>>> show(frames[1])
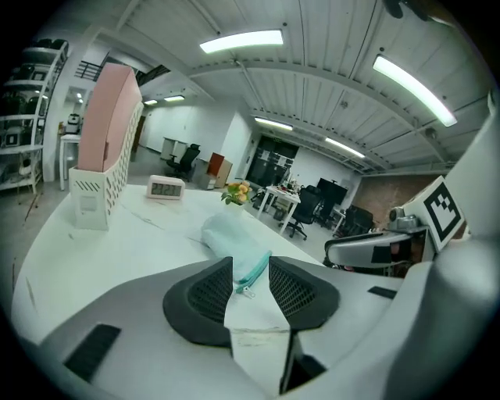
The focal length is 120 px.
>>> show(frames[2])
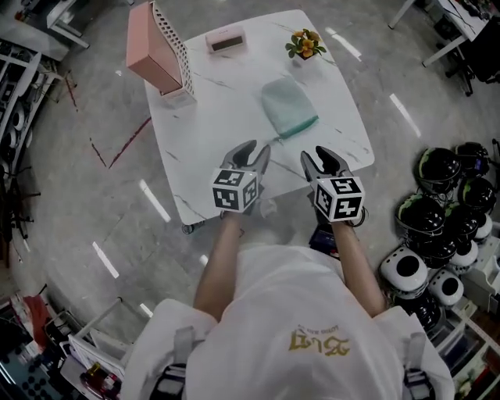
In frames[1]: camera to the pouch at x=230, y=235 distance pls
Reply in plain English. Looks like 29 cm.
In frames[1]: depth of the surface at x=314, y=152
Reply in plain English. Somewhere near 416 cm.
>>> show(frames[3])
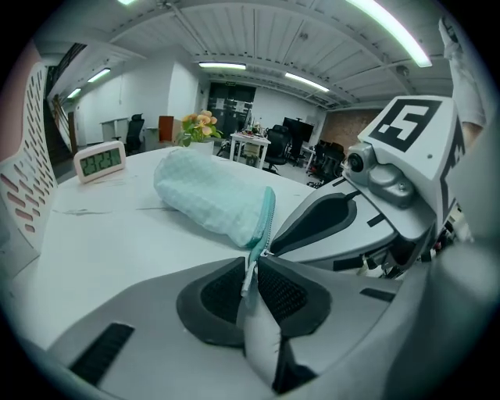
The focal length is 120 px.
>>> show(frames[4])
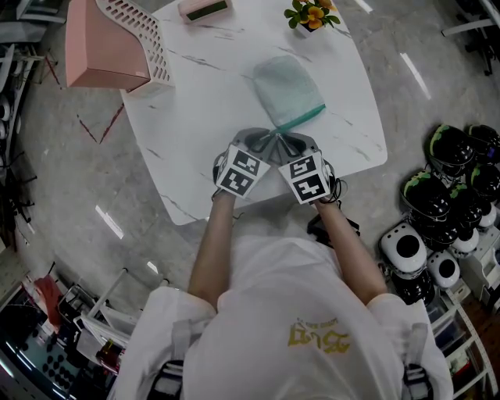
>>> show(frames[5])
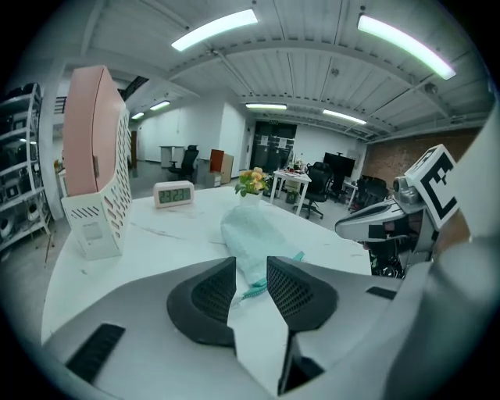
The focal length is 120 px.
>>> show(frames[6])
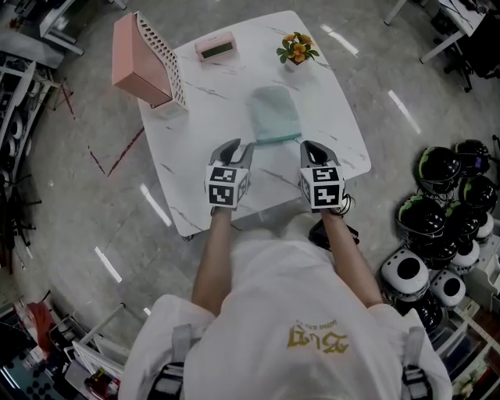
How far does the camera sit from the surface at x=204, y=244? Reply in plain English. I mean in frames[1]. About 27 cm.
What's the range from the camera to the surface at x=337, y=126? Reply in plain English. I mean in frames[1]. That's 235 cm.
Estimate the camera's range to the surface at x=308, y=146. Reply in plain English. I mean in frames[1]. It's 403 cm away.
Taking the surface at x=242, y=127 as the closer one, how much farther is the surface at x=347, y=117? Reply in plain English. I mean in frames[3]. About 66 cm further away.
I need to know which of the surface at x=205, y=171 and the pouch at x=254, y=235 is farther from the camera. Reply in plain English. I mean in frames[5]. It's the surface at x=205, y=171.
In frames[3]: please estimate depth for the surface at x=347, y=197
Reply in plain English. Roughly 9 cm from the viewpoint.
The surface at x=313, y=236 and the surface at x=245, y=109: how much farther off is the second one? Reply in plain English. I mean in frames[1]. By about 46 cm.
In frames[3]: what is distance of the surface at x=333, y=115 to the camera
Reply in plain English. Approximately 329 cm.
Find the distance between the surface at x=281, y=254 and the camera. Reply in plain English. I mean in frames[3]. It's about 10 cm away.
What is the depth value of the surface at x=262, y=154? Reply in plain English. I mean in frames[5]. Depth: 463 cm.
